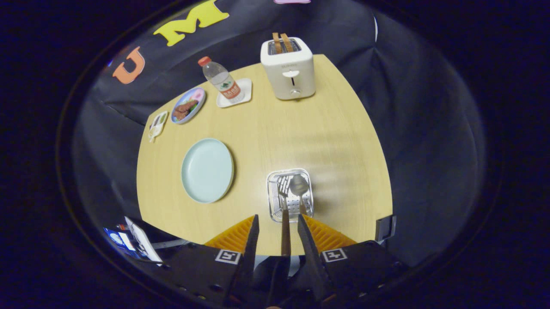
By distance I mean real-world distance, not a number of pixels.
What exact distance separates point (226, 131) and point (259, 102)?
0.153 m

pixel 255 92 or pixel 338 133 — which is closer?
pixel 338 133

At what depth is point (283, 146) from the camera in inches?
14.20

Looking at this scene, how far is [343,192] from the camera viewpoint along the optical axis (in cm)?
29.8

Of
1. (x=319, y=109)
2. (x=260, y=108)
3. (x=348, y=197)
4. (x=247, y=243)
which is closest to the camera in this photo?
(x=247, y=243)

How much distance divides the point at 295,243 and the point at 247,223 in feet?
0.805

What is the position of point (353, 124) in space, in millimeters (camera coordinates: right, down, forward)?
(209, -104, 340)

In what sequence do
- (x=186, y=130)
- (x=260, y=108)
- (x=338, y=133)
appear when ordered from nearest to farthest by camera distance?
(x=338, y=133)
(x=260, y=108)
(x=186, y=130)

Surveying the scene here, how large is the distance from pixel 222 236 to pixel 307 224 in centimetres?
7.7

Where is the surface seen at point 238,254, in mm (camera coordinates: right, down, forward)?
(-25, 70, 61)

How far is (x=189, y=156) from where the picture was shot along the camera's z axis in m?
0.391

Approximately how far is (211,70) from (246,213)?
448 mm

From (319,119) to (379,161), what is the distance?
0.212 m

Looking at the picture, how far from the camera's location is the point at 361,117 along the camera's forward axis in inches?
13.39

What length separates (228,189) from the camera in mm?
337

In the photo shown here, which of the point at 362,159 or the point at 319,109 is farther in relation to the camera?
the point at 319,109

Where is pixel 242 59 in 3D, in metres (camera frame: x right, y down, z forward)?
(-0.184, -0.567, 0.505)

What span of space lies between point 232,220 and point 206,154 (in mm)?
241

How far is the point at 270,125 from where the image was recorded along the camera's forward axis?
38.7 cm

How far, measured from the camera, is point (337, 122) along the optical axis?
352 mm

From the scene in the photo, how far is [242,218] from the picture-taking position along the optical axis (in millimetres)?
322

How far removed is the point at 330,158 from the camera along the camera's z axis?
12.95 inches

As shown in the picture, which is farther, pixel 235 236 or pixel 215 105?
pixel 215 105
